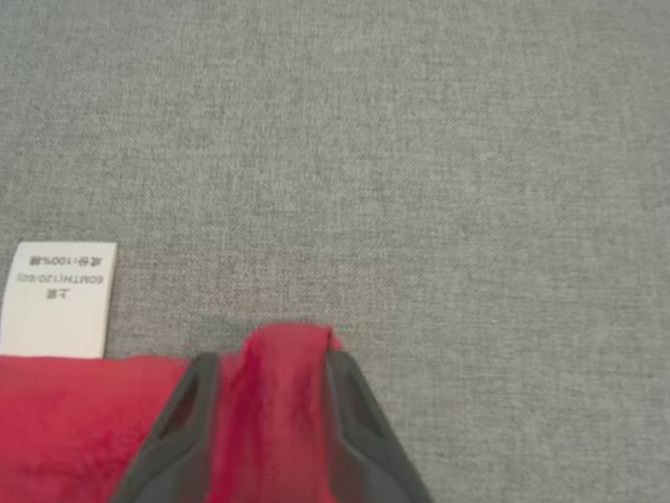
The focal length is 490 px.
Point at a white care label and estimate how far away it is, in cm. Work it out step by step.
Position in the image: (53, 322)
Edge pixels: (53, 355), (61, 243)
Size in pixels = sqrt((61 - 53)^2 + (355 - 243)^2) = 112 px
Actual size: about 2.9 cm
Depth = focal length * actual size / size in pixels = 490 * 2.9 / 112 = 12.7 cm
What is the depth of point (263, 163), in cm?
13.2
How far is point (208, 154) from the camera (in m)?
0.133
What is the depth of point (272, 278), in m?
0.124
